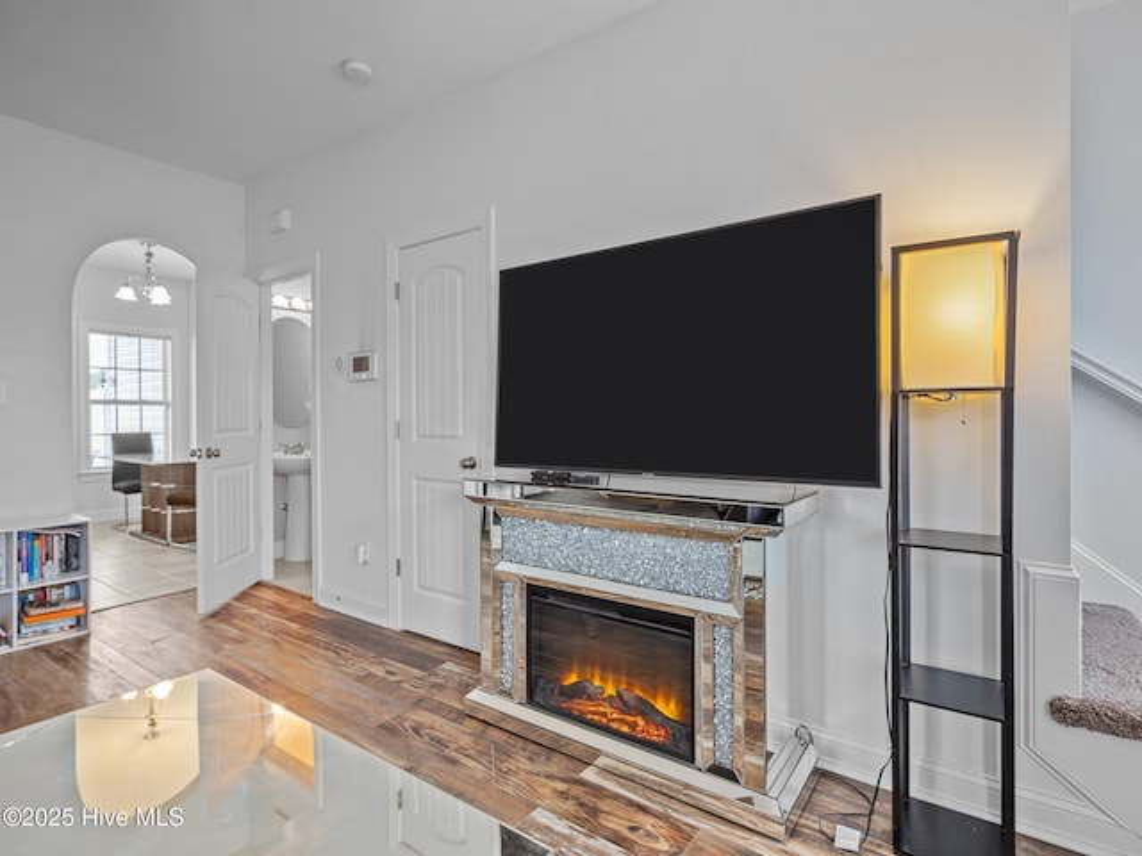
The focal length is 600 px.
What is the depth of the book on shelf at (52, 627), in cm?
323.5
